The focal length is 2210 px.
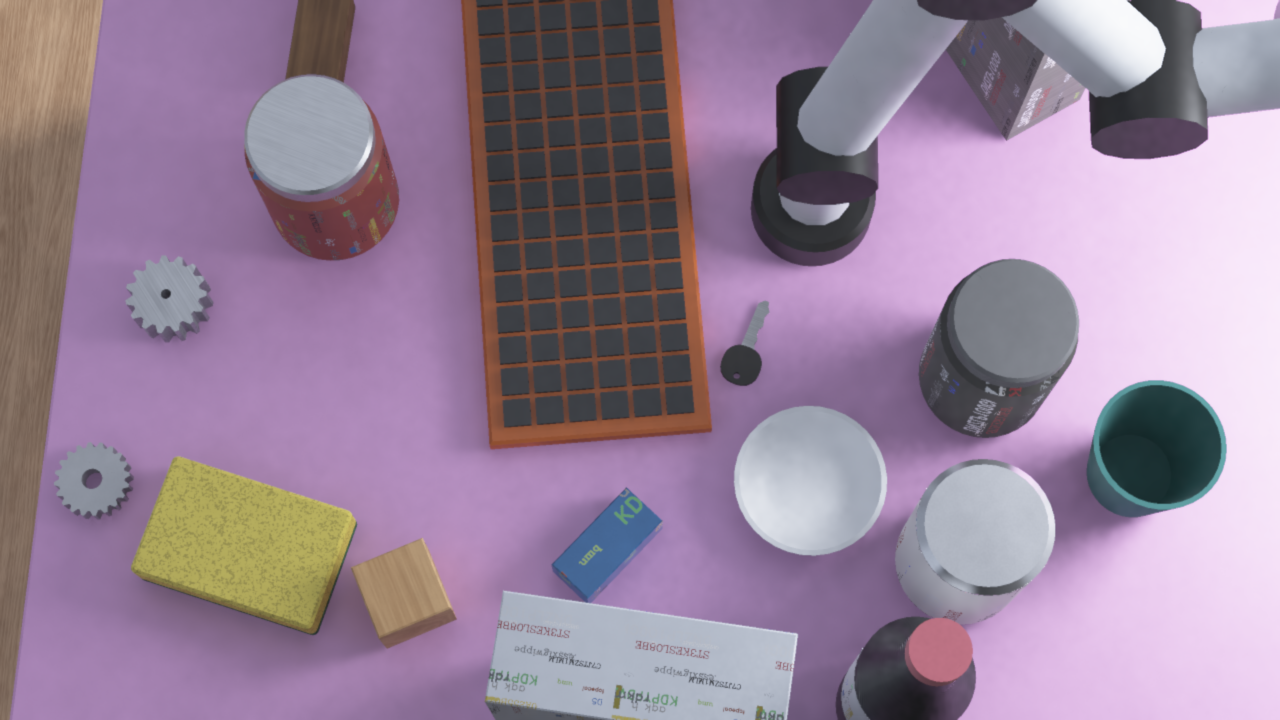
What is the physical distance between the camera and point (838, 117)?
1144 millimetres

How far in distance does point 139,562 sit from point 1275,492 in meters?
0.656

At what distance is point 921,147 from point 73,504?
0.547m

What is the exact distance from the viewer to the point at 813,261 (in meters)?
1.313

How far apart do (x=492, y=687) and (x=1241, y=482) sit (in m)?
0.490

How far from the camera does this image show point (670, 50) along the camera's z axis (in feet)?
4.425

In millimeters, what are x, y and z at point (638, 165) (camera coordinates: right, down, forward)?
(-1, -117, 1326)

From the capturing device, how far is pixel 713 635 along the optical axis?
106.2 centimetres

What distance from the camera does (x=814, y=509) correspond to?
4.210 ft

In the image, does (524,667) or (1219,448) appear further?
(1219,448)

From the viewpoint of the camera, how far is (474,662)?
1.264 metres

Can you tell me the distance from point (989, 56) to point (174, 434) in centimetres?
52.8

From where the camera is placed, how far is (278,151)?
48.18 inches

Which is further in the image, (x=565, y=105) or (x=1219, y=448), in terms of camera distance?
(x=565, y=105)

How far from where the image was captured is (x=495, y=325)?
51.28 inches

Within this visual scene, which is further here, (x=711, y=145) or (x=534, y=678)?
(x=711, y=145)

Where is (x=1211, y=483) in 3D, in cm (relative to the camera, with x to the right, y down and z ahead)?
(31.3, 6.8, 121.2)
